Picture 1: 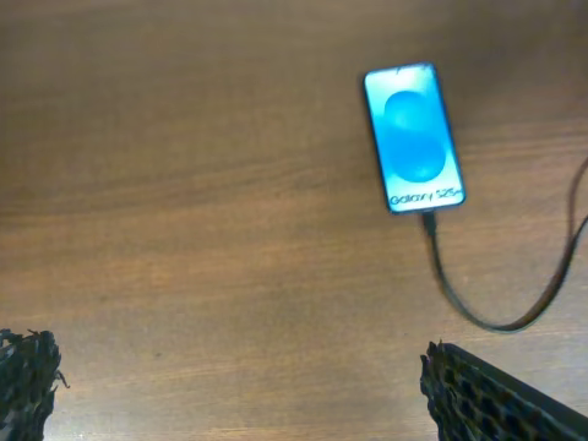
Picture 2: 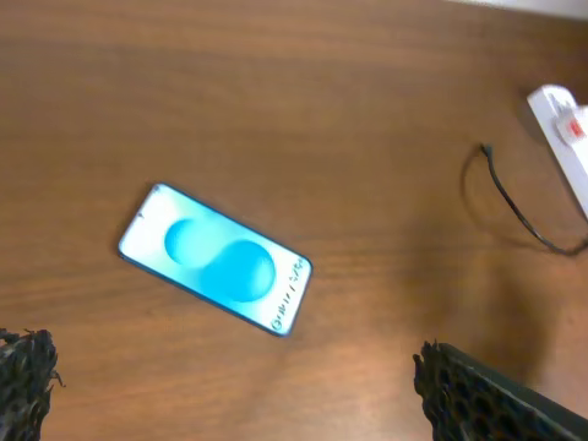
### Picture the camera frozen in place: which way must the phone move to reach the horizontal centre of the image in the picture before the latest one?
Left

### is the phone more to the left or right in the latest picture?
Left

